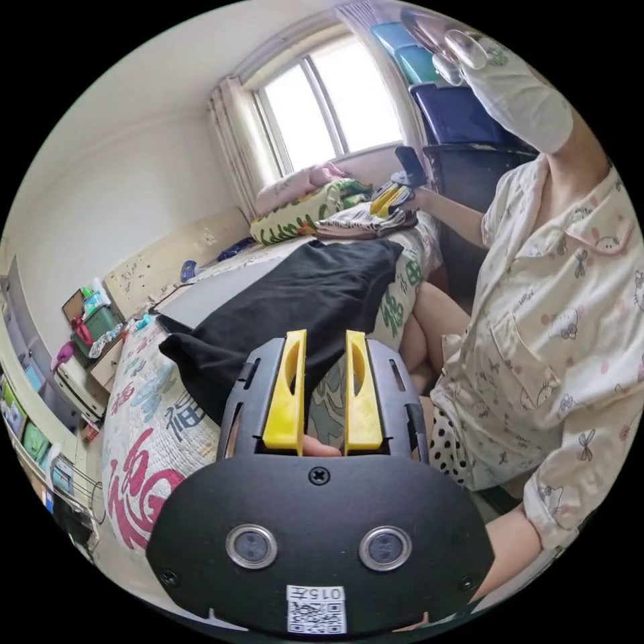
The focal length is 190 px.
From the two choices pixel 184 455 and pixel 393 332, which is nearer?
pixel 184 455

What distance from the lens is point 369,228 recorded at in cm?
111.8

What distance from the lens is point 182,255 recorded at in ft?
10.312

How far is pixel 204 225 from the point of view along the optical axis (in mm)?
3376

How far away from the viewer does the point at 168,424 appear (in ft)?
1.305

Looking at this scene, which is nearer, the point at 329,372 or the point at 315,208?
the point at 329,372

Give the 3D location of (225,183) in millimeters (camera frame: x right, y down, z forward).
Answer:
(-2458, -3541, 3399)

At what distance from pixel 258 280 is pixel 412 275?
2.933 ft

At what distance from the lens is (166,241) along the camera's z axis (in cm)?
281.7

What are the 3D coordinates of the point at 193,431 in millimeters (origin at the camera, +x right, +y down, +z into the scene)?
(-346, 268, 376)

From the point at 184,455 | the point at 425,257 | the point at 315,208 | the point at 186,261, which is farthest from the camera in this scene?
the point at 186,261

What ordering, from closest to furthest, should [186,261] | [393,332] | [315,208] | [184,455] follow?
1. [184,455]
2. [393,332]
3. [315,208]
4. [186,261]

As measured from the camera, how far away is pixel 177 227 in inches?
115.04

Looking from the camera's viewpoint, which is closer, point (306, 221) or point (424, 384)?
point (424, 384)

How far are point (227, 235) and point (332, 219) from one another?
11.861ft

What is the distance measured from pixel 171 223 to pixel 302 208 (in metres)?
3.156

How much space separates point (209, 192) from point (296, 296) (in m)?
4.693

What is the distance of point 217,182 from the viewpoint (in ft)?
10.618

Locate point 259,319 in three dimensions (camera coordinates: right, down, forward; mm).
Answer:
(-244, -33, 667)

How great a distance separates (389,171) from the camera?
193.3 cm

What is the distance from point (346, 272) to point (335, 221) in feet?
2.927

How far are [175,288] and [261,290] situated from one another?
313.5 centimetres

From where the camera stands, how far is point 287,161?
312.6 centimetres
